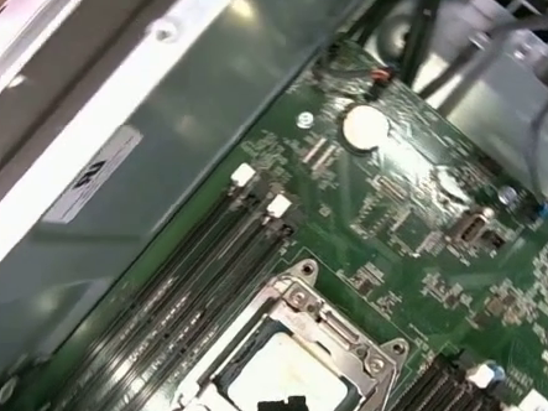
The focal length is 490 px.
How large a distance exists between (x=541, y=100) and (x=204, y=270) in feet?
0.613

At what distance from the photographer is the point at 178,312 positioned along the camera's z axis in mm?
221

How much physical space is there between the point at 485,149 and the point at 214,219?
13.8 centimetres

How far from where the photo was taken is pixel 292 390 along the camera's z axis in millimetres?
215

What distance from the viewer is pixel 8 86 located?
0.258 feet

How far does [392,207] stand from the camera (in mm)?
232

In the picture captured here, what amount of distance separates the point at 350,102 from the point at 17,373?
19.4 cm

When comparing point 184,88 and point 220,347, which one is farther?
point 220,347

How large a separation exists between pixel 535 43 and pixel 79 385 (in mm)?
273

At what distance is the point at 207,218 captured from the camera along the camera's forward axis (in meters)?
0.225

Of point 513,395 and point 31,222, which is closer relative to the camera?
point 31,222

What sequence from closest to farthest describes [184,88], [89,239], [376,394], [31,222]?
1. [31,222]
2. [184,88]
3. [89,239]
4. [376,394]

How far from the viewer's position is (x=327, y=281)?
0.748 feet

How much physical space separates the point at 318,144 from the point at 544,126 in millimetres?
116

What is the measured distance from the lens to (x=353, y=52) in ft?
0.776

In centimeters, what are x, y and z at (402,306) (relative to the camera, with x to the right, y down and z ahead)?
(6.0, 4.7, 22.8)

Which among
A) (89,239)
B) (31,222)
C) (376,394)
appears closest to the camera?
(31,222)

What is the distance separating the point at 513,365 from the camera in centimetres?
22.8

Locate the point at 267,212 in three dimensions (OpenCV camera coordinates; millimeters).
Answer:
(-3, 3, 219)

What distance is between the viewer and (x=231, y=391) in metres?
0.215

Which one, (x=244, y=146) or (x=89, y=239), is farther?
(x=244, y=146)

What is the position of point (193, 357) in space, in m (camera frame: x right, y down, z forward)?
(-0.037, 0.070, 0.222)

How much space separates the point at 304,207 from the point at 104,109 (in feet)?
0.517
